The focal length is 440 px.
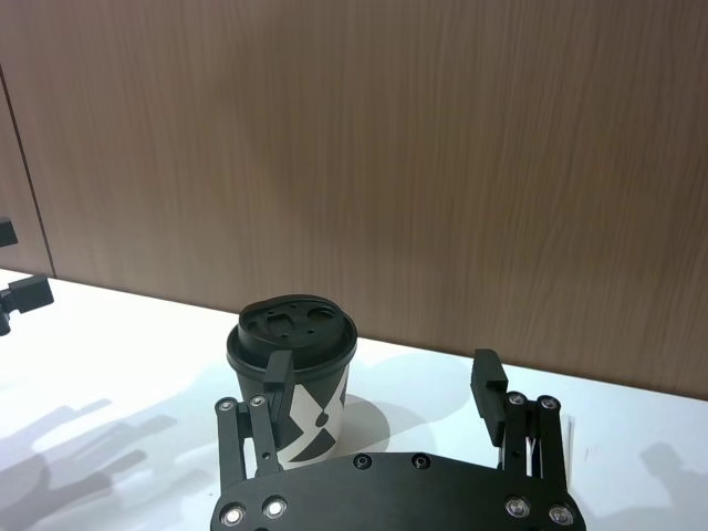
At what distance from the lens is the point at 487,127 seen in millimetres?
367

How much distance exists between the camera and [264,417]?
0.15 meters

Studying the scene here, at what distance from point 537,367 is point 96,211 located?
1.807ft

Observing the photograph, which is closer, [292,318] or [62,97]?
[292,318]

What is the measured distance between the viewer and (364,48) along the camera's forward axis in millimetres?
375

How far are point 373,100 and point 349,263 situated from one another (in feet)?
0.54

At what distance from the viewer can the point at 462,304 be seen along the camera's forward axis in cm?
43.5

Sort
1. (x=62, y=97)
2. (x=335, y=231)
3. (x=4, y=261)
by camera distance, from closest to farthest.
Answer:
(x=335, y=231), (x=62, y=97), (x=4, y=261)

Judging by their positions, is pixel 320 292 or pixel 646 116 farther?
pixel 320 292

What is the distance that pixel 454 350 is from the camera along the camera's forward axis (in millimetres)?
456

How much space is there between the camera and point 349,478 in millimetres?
109

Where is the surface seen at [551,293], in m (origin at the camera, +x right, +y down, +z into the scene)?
(0.181, 0.026, 0.402)

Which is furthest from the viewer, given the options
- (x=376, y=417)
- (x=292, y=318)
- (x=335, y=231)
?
(x=335, y=231)

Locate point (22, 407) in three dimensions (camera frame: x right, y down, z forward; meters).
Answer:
(-0.292, 0.124, 0.376)

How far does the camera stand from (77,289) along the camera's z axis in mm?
592

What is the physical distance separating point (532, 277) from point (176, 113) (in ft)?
1.31

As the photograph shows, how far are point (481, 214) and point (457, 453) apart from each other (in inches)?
8.06

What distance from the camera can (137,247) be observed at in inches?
21.58

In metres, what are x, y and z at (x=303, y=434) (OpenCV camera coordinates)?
(-0.036, 0.115, 0.295)

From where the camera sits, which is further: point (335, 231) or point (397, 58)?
point (335, 231)

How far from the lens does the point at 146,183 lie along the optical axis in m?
0.51

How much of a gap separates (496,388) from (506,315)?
283mm

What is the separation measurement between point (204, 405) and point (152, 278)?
245 mm
